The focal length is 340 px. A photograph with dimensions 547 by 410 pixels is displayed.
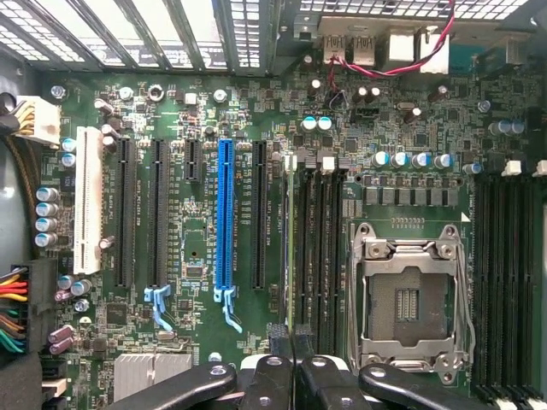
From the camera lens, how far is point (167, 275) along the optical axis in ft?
0.695

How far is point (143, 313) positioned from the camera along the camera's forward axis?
21.0cm

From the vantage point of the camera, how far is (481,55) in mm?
214

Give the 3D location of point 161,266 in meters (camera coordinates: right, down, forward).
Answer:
(-0.067, 0.034, 0.203)

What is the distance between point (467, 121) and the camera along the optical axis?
22.0 cm

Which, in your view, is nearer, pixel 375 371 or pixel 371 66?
pixel 375 371

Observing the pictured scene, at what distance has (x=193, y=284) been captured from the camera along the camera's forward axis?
21.2 cm

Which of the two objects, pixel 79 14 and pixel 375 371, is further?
pixel 79 14

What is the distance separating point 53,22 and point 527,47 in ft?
0.859

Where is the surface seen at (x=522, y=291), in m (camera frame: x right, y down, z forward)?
(0.164, 0.054, 0.218)

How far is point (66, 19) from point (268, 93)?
0.367 feet

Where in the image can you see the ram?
(291, 239)

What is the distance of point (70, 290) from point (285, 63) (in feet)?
0.641

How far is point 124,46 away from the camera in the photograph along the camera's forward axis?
0.182m

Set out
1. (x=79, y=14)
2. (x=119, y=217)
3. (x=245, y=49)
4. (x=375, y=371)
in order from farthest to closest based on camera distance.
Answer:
(x=119, y=217) → (x=245, y=49) → (x=79, y=14) → (x=375, y=371)

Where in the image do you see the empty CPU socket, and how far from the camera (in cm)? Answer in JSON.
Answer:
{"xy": [409, 295], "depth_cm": 21.5}

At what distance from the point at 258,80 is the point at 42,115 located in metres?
0.129

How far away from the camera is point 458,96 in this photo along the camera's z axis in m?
0.219

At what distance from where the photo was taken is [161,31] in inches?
6.48
